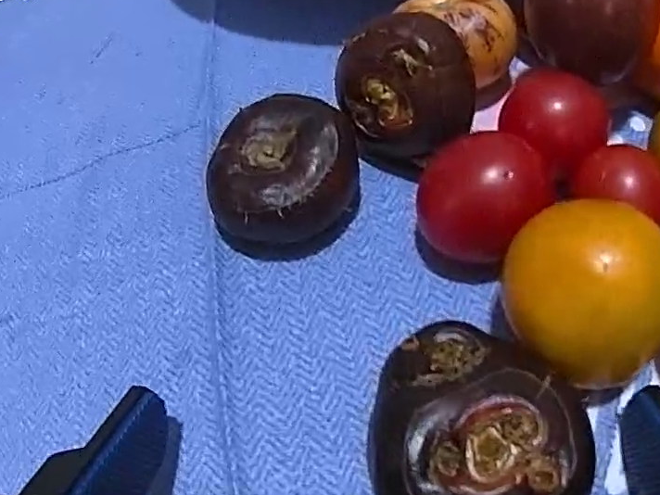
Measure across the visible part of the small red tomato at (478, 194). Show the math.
True span ≈ 3.2 cm
Endpoints: (432, 245), (526, 143)
Span in pixels = √((526 − 432)² + (245 − 143)²) = 139 px
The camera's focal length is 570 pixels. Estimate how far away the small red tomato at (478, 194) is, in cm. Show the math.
Distance = focal length × true span / span in pixels = 570 × 3.2 / 139 = 13.1 cm
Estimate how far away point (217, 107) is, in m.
0.185
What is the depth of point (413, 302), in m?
0.136
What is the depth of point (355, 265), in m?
0.144
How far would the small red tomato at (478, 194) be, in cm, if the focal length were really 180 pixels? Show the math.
Distance = focal length × true span / span in pixels = 180 × 3.2 / 139 = 4.1 cm
